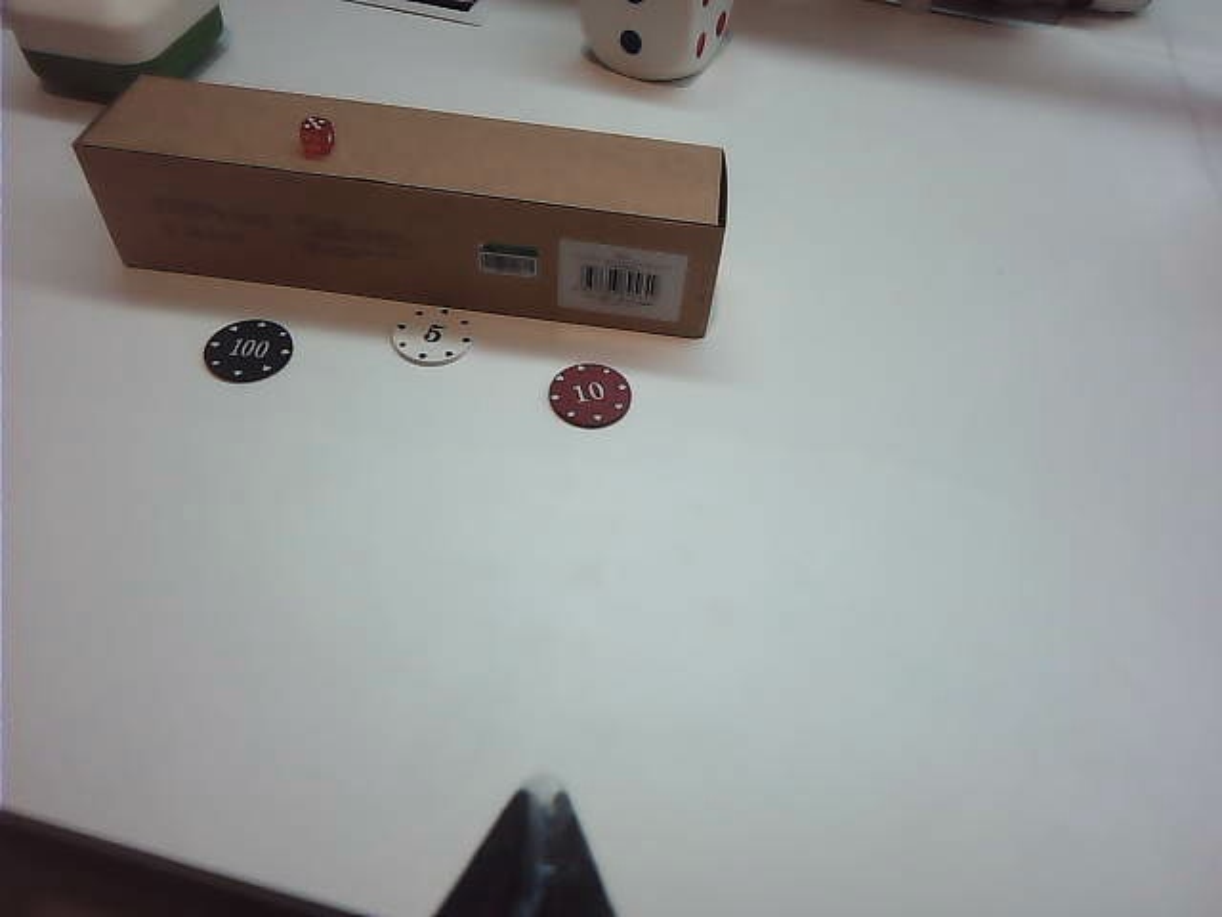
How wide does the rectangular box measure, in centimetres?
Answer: 9.1 cm
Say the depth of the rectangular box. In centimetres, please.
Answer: Approximately 39.2 cm.
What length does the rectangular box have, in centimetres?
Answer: Around 29.2 cm, longest side.
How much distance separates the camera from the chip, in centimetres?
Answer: The camera is 42.0 cm from the chip.
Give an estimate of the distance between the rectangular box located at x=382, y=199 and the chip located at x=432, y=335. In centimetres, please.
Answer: Estimated: 6.5 cm.
